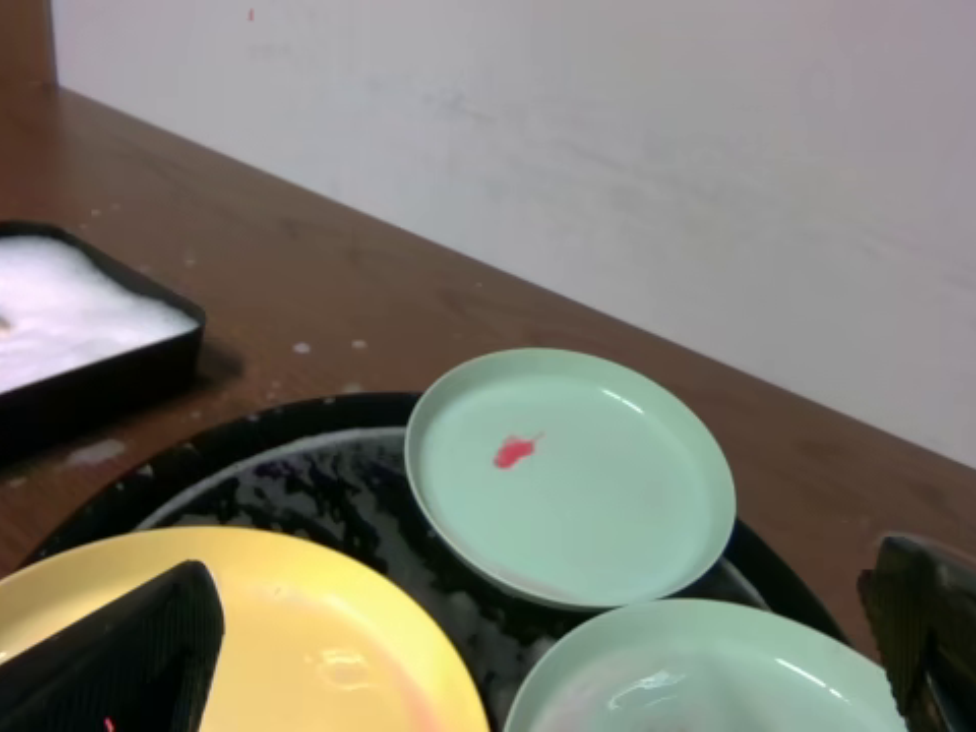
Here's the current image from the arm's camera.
Along the horizontal axis, is the wet tray seen at (x=293, y=470) right of the end effector? Reply YES or NO. -> NO
Does shifting the gripper leftward increase its distance from the yellow plate seen at (x=338, y=659)? Reply YES or NO. -> NO
moving the gripper 14 cm forward: do the fingertips end up past the wet tray seen at (x=293, y=470)? Reply YES or NO. -> NO
To get the wet tray seen at (x=293, y=470) to the yellow plate seen at (x=338, y=659), which way does it have to go in the frame: down or up? -> down
